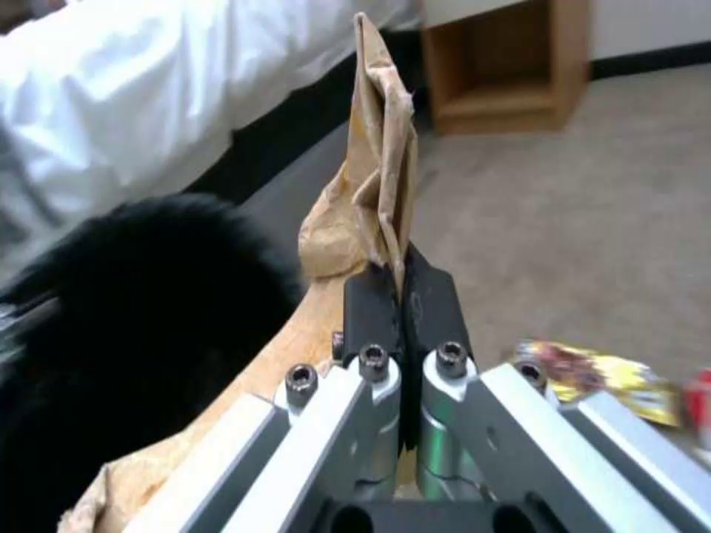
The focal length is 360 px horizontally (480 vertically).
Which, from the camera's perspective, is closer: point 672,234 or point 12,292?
point 12,292

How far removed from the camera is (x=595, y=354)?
1.636 feet

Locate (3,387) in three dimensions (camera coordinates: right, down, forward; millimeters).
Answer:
(-259, 66, 264)

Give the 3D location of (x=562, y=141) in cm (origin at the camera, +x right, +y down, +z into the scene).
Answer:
(55.9, -26.0, 97.8)

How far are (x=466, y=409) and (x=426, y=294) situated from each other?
3.5cm

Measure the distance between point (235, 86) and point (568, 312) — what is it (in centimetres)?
68.2

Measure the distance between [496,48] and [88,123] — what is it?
1.237 m

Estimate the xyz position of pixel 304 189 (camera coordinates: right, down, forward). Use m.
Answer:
(-0.137, -0.155, 0.953)

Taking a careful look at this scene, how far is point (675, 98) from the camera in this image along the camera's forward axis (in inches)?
36.90

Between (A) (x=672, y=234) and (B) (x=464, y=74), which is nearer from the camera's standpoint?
(A) (x=672, y=234)

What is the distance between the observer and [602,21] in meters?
1.094

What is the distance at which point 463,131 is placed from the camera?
1211 mm

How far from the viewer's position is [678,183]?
2.329ft

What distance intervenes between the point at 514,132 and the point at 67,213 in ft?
3.619

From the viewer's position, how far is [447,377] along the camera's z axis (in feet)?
0.287

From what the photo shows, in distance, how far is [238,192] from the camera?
0.828m

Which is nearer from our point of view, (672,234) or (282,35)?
(672,234)

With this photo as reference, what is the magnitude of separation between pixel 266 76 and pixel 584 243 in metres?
0.690

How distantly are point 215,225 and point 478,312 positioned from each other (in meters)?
0.492

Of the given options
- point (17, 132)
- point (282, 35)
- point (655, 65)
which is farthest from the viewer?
point (655, 65)

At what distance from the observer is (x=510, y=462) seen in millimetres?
70

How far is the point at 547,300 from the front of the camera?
2.016 ft

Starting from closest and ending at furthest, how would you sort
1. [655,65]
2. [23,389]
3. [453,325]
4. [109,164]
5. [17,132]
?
[453,325], [23,389], [17,132], [109,164], [655,65]
